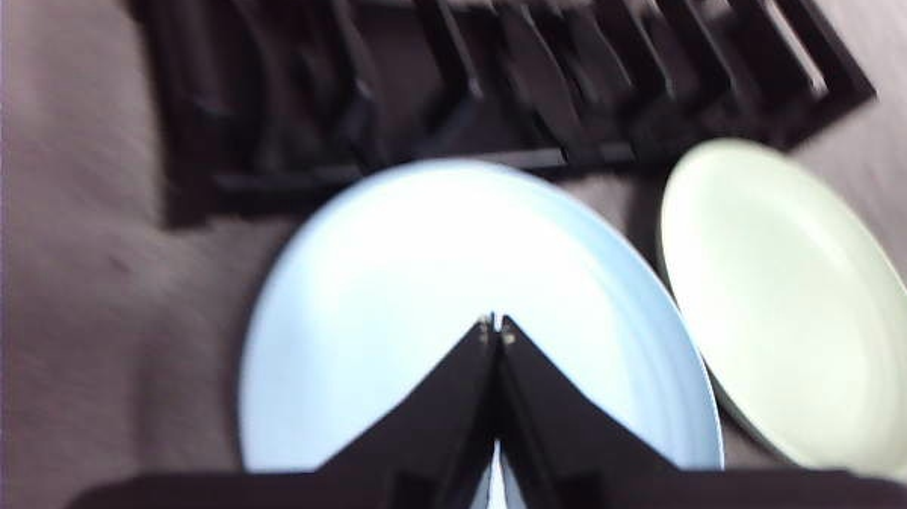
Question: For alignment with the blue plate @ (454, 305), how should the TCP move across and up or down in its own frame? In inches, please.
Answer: left by 0.7 and down by 3.2

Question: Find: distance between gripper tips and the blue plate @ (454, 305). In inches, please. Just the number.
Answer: 6.9

